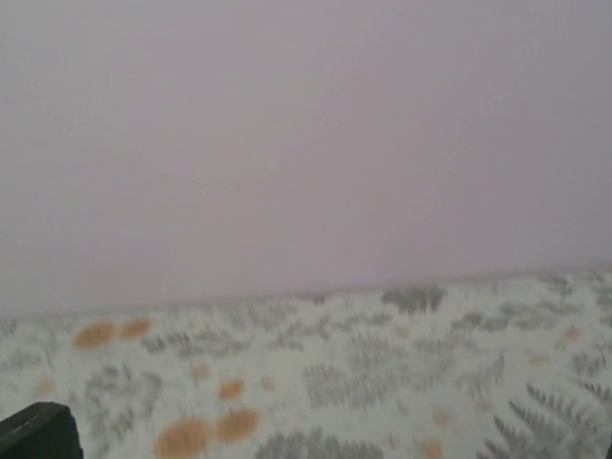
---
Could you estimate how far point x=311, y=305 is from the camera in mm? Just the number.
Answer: 529
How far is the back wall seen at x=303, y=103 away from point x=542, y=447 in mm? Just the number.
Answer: 298
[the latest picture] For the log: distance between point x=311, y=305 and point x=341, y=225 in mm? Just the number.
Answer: 80
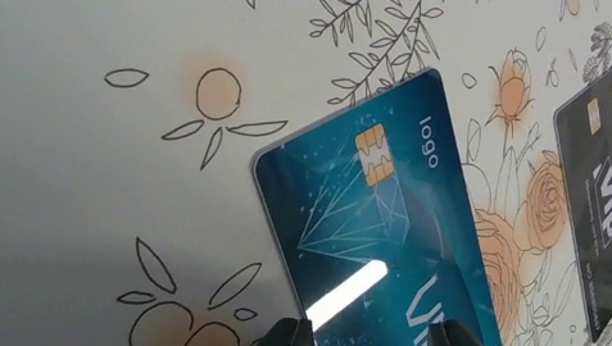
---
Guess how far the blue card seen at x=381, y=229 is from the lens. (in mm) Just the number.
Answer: 115
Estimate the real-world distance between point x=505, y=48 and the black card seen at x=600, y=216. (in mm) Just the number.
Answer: 84
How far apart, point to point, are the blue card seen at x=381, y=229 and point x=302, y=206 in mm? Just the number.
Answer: 22
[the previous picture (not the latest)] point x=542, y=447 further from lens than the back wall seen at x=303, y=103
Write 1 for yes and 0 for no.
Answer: 0
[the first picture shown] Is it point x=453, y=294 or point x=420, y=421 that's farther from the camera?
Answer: point x=453, y=294
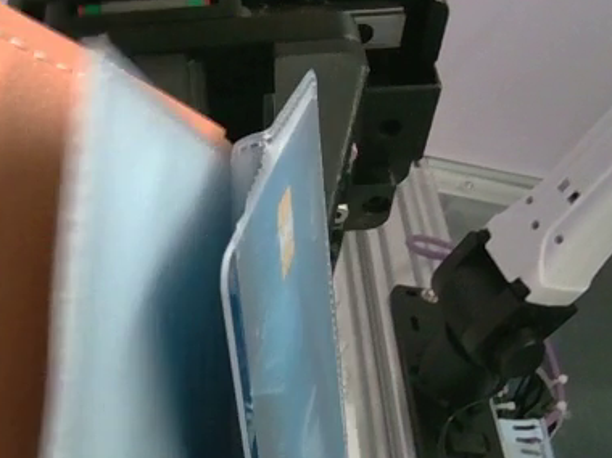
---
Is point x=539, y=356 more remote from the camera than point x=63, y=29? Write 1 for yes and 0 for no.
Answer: 1
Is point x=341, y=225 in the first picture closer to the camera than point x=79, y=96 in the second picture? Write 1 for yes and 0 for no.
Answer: 0
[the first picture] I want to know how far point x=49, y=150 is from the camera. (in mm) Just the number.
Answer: 502
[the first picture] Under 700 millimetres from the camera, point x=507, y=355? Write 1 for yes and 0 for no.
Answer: 1
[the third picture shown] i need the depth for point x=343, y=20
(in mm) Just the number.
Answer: 155
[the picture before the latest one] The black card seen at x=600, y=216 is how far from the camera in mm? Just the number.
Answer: 187
